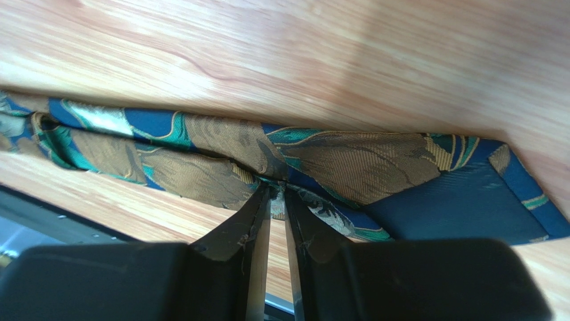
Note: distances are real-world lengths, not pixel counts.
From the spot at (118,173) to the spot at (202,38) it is 11 cm.
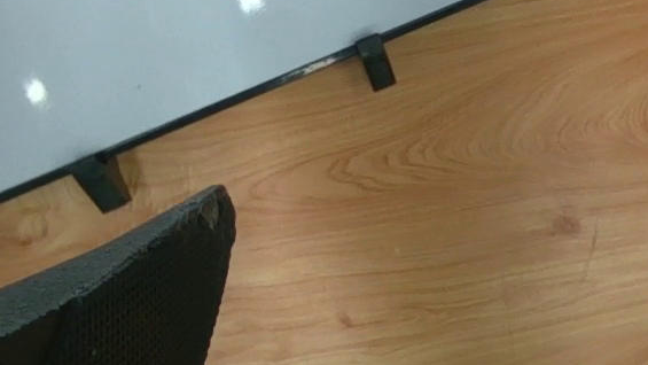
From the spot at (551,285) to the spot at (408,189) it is 10 cm.
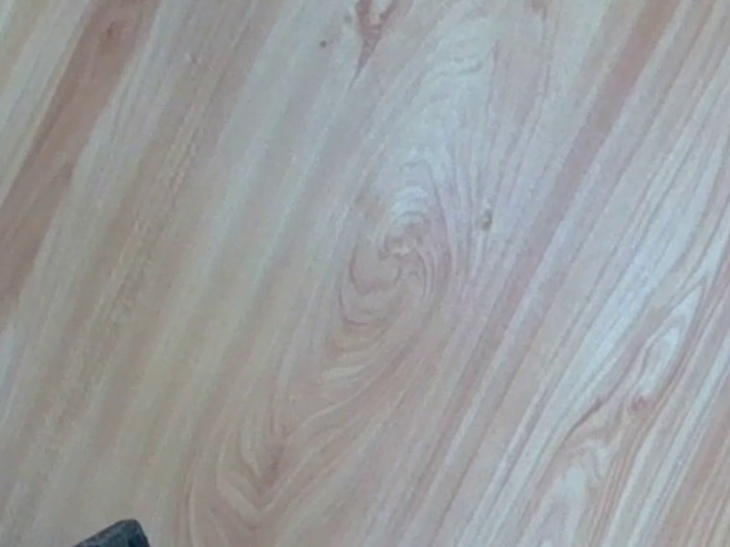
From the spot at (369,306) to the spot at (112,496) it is 9 cm.
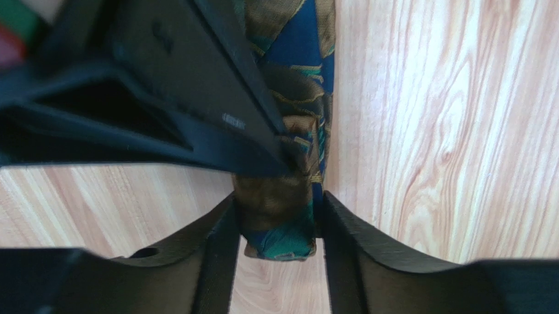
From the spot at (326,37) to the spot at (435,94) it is 5 cm.
